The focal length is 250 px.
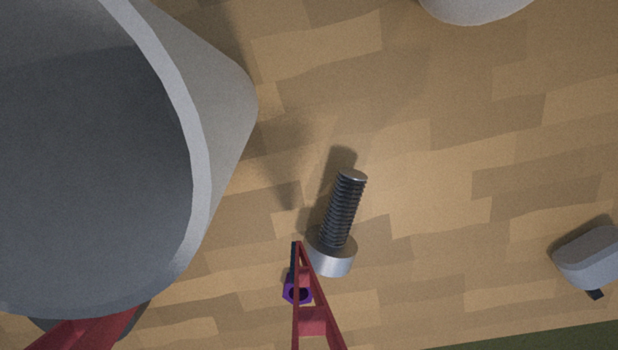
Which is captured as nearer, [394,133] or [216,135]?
[216,135]

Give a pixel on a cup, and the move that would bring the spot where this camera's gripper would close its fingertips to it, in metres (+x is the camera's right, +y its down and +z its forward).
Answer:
[108, 152], offset (-0.034, -0.046, -0.038)

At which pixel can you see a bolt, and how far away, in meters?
[337, 227], 0.132 meters

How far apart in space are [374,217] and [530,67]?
0.355 feet

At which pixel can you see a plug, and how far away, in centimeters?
(589, 259), 14.5 centimeters

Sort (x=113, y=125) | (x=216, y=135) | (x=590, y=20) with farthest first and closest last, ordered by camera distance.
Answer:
(x=590, y=20) > (x=113, y=125) > (x=216, y=135)

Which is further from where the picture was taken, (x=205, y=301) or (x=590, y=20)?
(x=205, y=301)

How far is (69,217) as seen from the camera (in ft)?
0.232

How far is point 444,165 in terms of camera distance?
143 millimetres

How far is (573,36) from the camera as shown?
120mm

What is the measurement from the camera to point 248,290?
6.88 inches

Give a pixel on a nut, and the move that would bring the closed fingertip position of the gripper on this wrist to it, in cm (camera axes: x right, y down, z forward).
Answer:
[289,293], offset (2.6, 3.9, 3.5)

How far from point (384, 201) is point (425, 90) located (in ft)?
0.210

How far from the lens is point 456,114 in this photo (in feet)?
0.436

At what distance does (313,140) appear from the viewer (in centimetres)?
13.8

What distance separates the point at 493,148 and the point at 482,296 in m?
0.107

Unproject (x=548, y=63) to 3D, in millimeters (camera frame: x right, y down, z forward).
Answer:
(117, -54, 124)

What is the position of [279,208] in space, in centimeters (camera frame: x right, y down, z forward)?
(-1.8, 2.0, 15.2)

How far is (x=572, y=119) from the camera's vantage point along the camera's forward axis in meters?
0.134

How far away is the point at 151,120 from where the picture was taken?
0.117 meters

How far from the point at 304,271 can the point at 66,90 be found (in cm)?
10.4
